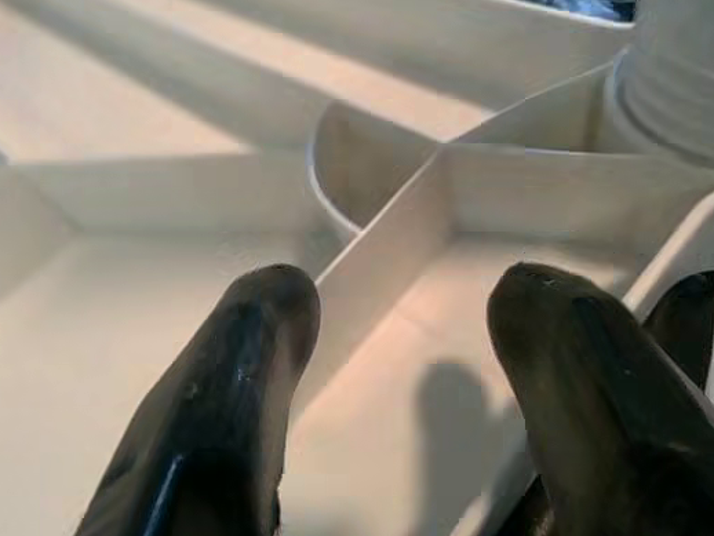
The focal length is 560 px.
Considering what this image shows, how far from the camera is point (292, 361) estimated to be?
0.288 ft

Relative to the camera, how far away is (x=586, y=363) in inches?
2.66

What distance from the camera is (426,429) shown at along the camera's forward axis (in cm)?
12.5

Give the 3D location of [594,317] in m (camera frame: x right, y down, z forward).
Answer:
(0.030, 0.006, 0.073)

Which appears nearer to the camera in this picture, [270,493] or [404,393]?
[270,493]

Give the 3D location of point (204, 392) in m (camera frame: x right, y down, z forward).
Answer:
(-0.017, 0.014, 0.063)

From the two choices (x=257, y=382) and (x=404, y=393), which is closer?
(x=257, y=382)

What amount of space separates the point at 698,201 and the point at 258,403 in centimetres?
10.1

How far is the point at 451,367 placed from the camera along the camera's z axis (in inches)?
5.21

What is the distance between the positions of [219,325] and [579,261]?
100mm

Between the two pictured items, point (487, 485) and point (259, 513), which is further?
point (487, 485)

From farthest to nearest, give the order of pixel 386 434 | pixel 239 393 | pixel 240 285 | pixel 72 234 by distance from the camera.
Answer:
1. pixel 72 234
2. pixel 386 434
3. pixel 240 285
4. pixel 239 393

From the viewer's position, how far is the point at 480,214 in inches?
6.06

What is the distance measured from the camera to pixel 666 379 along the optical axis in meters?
0.065

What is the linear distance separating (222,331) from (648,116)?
0.099 meters

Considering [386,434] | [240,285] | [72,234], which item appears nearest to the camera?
[240,285]

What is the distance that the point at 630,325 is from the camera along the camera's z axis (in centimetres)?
7.4

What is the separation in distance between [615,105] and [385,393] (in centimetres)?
8.6

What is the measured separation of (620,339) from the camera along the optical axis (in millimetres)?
69

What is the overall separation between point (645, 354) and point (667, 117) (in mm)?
69

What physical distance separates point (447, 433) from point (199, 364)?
0.237 feet

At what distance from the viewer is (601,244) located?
143 mm

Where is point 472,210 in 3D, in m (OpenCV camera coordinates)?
(0.031, -0.016, 0.154)
